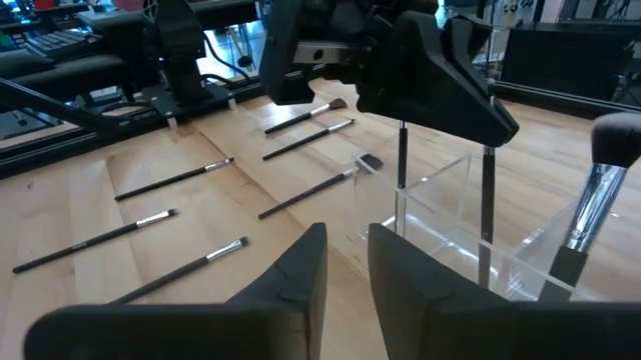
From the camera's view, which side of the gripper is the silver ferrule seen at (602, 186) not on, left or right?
Left.
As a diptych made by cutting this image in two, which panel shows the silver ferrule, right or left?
Right.
